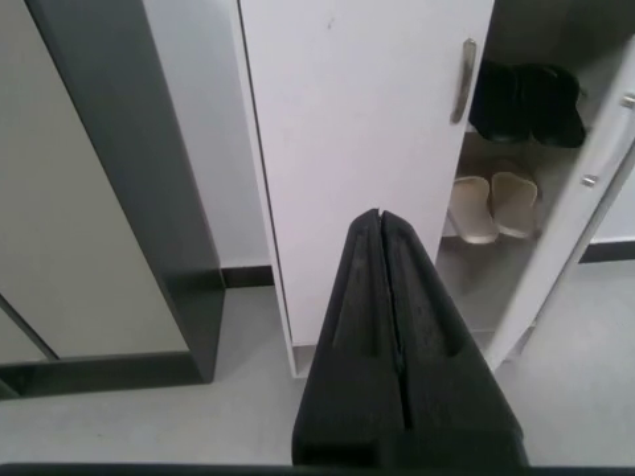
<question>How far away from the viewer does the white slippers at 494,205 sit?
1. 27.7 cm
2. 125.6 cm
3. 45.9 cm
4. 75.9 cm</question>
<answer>4</answer>
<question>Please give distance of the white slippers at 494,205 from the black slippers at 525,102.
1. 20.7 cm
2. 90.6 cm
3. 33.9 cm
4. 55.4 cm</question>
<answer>1</answer>
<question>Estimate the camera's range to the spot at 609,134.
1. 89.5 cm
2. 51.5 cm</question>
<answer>2</answer>
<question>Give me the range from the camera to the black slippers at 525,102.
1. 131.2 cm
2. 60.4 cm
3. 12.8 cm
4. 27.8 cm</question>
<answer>2</answer>
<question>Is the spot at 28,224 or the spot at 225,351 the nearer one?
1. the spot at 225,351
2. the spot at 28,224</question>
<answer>2</answer>
